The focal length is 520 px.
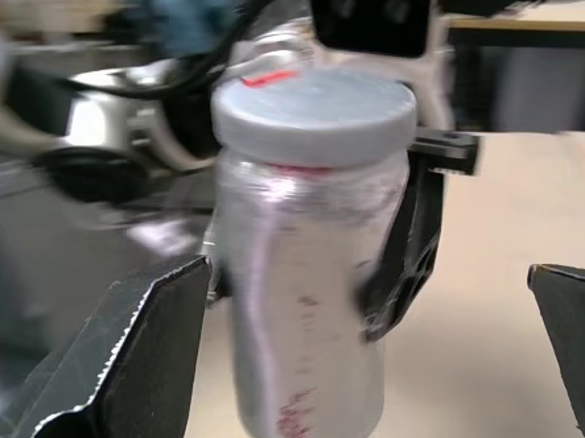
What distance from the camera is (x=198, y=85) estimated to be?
1.000 ft

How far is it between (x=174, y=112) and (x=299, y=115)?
21.4 centimetres

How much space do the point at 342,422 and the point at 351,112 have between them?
101 millimetres

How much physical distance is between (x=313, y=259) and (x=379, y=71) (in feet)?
0.280

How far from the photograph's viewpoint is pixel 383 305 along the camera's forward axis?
15.6cm

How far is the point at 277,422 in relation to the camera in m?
0.164

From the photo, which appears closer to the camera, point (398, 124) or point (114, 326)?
point (114, 326)

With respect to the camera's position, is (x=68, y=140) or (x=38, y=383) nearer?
(x=38, y=383)

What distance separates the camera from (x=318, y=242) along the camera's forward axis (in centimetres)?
13.2

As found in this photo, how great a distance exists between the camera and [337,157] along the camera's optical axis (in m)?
0.121

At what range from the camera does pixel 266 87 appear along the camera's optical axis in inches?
5.64

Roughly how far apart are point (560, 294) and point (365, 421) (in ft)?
0.339

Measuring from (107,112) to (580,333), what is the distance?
0.296 m

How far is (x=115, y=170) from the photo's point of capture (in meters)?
0.328

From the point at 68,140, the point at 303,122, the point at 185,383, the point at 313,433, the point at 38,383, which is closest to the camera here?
the point at 38,383

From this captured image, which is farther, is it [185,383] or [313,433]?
[313,433]

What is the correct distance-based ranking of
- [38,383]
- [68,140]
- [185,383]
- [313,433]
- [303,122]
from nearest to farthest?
[38,383], [185,383], [303,122], [313,433], [68,140]

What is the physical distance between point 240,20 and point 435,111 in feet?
0.320

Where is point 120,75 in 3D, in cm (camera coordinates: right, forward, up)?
(-10.5, 32.9, 8.8)

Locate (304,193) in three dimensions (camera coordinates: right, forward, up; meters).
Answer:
(0.003, 0.124, 0.006)

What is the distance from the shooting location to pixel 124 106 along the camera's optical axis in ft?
1.055

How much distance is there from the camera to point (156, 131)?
1.055 feet

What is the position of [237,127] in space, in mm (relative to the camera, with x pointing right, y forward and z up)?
(-13, 126, 22)
